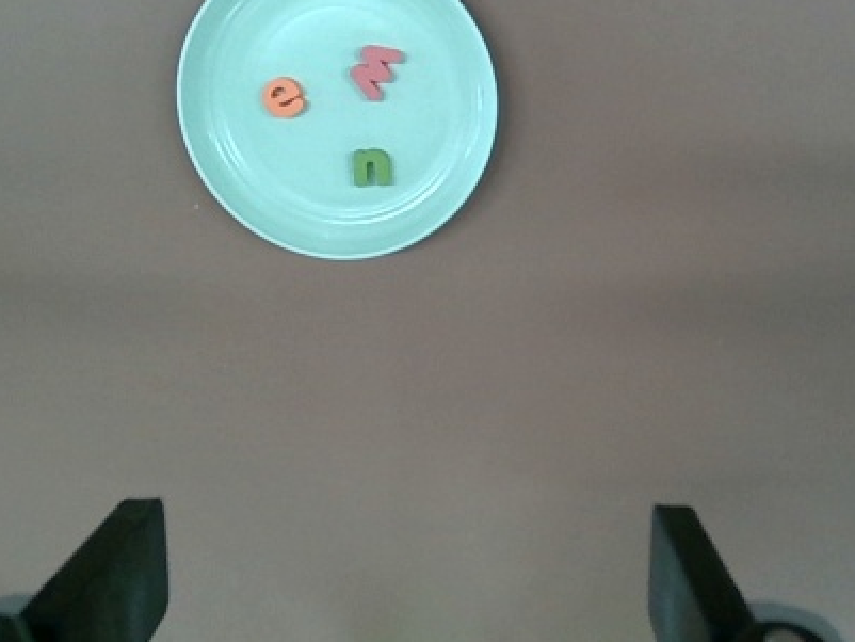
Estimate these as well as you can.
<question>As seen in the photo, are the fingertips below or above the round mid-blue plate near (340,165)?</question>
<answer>Below.</answer>
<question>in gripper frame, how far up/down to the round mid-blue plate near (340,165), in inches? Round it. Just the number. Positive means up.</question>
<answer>2</answer>
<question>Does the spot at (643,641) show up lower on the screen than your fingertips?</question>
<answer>Yes.</answer>
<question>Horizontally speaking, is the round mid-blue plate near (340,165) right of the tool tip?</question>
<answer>No.</answer>
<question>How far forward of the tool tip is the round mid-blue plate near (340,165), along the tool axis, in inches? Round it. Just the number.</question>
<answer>15</answer>
